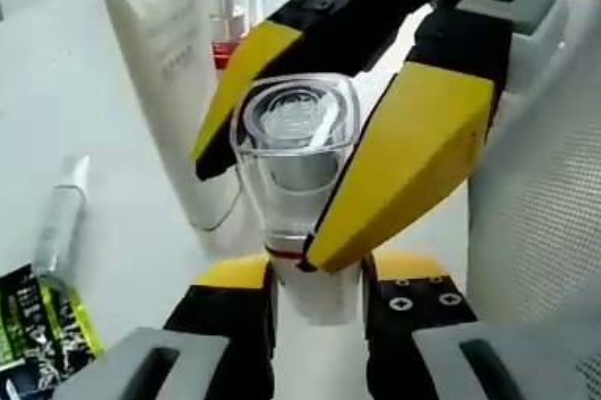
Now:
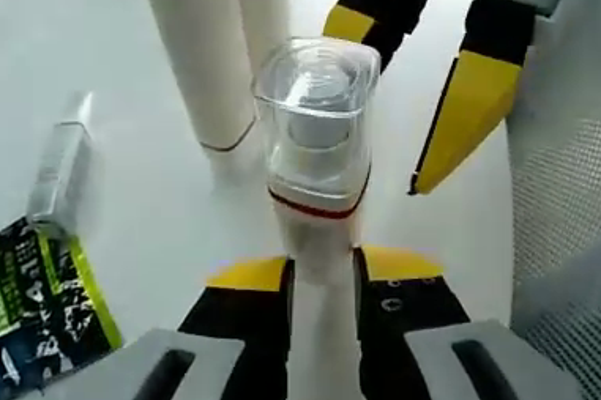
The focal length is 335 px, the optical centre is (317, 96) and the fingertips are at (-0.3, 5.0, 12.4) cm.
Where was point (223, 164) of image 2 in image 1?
[210, 241]
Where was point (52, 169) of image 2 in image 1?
[52, 229]
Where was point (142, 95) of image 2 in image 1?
[135, 163]
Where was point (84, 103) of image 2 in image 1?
[80, 166]
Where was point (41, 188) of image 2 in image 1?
[42, 246]
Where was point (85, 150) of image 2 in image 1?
[84, 213]
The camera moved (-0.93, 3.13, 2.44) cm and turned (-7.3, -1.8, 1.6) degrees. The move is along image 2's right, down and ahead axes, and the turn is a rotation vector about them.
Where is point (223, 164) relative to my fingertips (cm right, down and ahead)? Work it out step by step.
Match in image 1: (210, 241)
Lens distortion: too large to triangulate
Depth ≈ 18.4 cm
Right of the camera ≈ -5.4 cm
Down from the camera ≈ 3.9 cm
From the fingertips = (right, down, depth) − fingertips = (-5.4, 3.9, 18.4) − (-0.3, 5.0, 12.4) = (-5.1, -1.1, 6.0) cm
If I closed now, would that point be between the fingertips? no
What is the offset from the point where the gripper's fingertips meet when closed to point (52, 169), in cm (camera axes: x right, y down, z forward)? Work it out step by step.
Match in image 1: (52, 229)
Lens distortion: too large to triangulate
Depth ≈ 16.2 cm
Right of the camera ≈ -17.1 cm
Down from the camera ≈ 4.7 cm
From the fingertips = (right, down, depth) − fingertips = (-17.1, 4.7, 16.2) − (-0.3, 5.0, 12.4) = (-16.8, -0.3, 3.8) cm
If I closed now, would that point be between the fingertips? no
